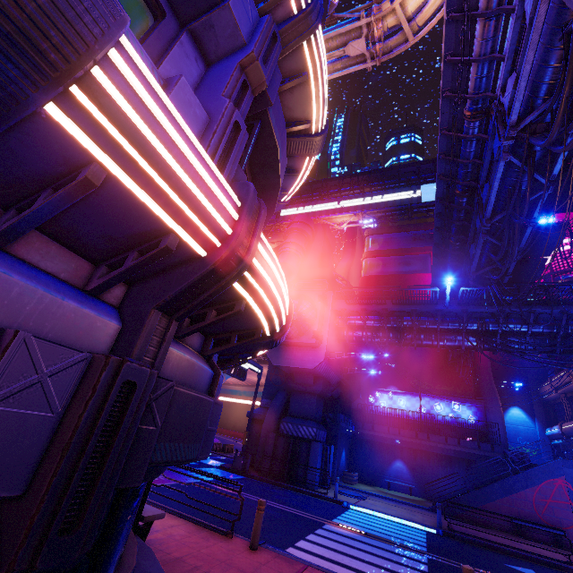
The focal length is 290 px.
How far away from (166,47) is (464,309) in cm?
2069

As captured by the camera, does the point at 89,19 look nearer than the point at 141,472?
Yes

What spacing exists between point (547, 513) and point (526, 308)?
12655 mm

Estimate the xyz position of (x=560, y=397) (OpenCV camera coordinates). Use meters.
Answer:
(29.53, 11.99, 30.83)

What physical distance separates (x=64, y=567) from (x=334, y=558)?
10062 millimetres

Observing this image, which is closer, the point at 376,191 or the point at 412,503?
the point at 412,503

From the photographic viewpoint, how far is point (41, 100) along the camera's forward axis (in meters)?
1.36

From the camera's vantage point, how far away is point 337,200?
5394 centimetres

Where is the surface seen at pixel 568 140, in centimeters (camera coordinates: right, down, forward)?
(1024, -532, 1041)

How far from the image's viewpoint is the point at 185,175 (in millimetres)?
2012

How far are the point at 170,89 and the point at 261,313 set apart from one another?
2390 millimetres

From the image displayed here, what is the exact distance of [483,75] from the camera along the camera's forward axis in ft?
39.8

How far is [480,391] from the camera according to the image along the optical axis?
35344 mm

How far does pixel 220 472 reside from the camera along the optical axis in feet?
62.1

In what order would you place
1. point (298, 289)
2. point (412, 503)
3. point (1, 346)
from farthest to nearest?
point (298, 289) → point (412, 503) → point (1, 346)

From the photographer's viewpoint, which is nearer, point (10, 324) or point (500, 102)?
point (10, 324)

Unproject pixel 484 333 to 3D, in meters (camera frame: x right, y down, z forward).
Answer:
(13.35, 3.16, 19.28)

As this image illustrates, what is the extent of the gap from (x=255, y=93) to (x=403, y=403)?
37.8 meters

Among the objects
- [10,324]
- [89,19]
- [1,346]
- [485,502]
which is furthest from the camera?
[485,502]

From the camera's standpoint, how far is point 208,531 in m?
8.05

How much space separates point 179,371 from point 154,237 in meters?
1.51

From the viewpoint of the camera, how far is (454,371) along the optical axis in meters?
34.8

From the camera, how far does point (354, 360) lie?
31422 mm
